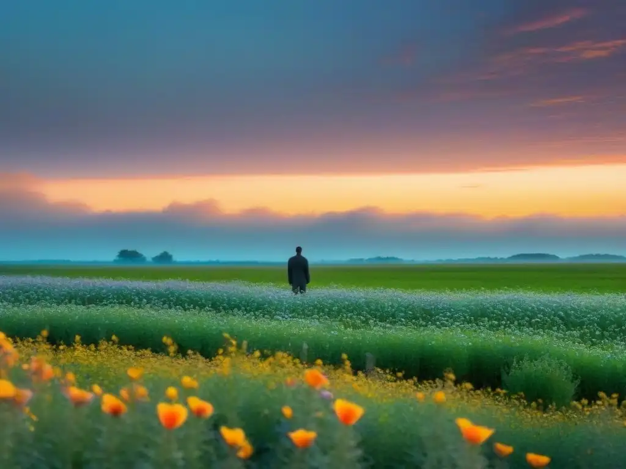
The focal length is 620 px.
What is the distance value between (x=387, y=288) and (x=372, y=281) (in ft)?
54.7

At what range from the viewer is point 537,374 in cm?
1015

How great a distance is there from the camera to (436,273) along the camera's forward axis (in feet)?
220

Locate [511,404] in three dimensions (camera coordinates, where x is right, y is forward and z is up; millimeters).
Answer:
(3250, 10156, -2780)

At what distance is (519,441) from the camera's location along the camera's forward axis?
4.45 m

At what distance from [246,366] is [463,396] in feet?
14.3

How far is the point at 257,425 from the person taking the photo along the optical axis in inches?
163

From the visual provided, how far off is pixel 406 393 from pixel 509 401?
2.98m

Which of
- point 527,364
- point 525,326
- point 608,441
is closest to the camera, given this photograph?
point 608,441

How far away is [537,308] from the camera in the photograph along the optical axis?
20.2 m

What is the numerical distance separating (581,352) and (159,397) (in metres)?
10.2

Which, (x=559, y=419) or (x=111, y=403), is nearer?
(x=111, y=403)

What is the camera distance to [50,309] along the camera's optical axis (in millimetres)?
16375

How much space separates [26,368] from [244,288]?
21.4 metres

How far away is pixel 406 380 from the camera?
12070 millimetres

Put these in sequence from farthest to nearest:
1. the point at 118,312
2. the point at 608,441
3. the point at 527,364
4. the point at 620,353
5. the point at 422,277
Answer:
the point at 422,277, the point at 118,312, the point at 620,353, the point at 527,364, the point at 608,441

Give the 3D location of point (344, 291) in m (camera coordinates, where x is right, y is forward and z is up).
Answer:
(1.23, 24.34, -2.24)

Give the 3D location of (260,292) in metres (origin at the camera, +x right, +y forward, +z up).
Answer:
(-2.01, 23.67, -2.20)

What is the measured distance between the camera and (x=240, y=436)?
120 inches

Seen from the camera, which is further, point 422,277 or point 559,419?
point 422,277

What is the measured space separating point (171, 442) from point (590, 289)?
1586 inches

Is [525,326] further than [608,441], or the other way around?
[525,326]

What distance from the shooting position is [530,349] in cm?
1203
